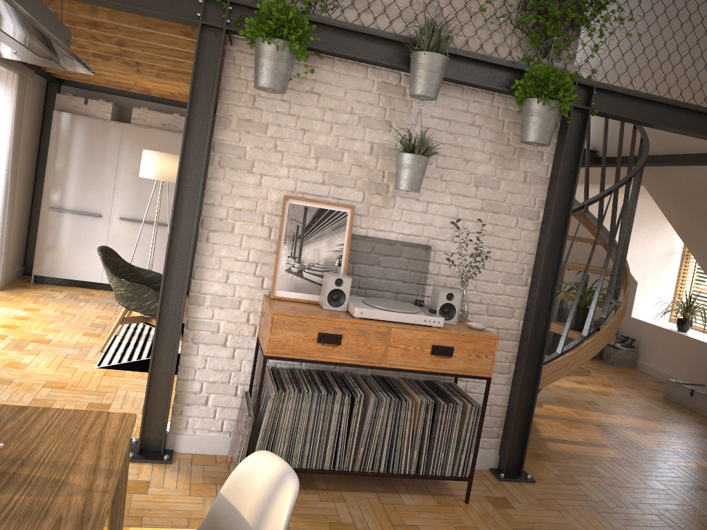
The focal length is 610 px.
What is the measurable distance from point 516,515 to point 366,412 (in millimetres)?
1026

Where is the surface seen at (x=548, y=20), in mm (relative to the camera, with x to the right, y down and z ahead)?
(1171, -1314, 3674)

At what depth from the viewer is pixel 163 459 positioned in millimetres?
3326

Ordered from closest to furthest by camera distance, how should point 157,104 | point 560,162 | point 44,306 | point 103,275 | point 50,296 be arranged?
point 560,162
point 44,306
point 50,296
point 103,275
point 157,104

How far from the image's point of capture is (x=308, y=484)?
3.34 metres

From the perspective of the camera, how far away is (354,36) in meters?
3.42

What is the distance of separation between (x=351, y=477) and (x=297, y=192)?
1.66m

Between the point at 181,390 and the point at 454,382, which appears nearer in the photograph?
the point at 181,390

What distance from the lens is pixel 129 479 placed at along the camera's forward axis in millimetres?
3080

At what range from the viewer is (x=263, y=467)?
5.74ft

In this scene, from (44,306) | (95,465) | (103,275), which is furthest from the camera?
(103,275)

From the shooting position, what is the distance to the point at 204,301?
11.2 feet

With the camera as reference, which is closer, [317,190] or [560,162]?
[317,190]

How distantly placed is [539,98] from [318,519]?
255 cm

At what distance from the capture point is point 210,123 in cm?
324

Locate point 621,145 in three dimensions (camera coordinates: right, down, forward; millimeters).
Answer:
(2310, -804, 5281)

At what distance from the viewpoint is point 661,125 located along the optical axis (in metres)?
3.87

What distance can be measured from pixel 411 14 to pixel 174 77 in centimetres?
302

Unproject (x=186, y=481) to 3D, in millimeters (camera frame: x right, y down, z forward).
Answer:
(-862, 1253, 3161)

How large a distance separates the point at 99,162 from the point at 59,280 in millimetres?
1472

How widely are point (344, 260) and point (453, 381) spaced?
108cm

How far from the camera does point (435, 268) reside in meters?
3.72

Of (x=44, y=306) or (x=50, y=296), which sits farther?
(x=50, y=296)
